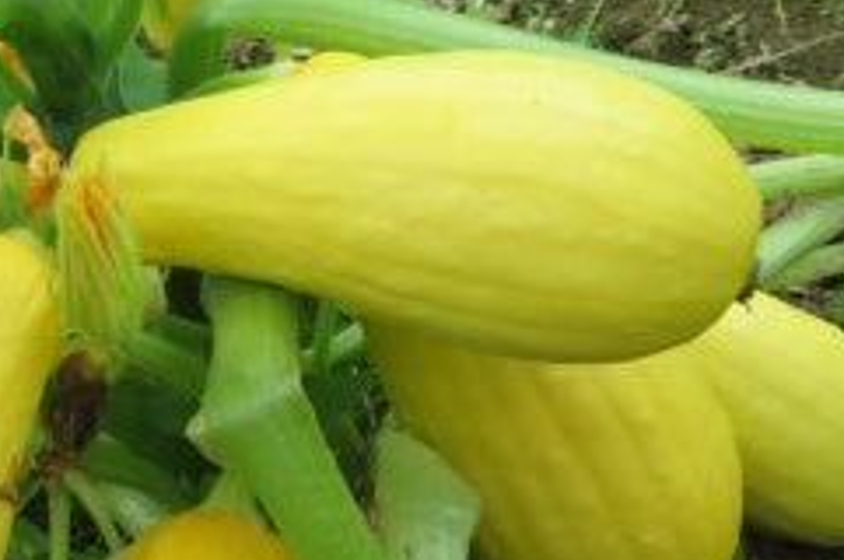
the surface at <761, 327>/the surface at <670, 176> farther from lens: surface at <761, 327>
measured depth of the yellow squash at pixel <450, 201> (cm): 88.1
camera depth of the surface at <551, 267> (cm): 87.7
the surface at <264, 173> camera depth (cm): 90.7
the surface at <761, 327> / the yellow squash at pixel <450, 201> distance (cm): 20.5
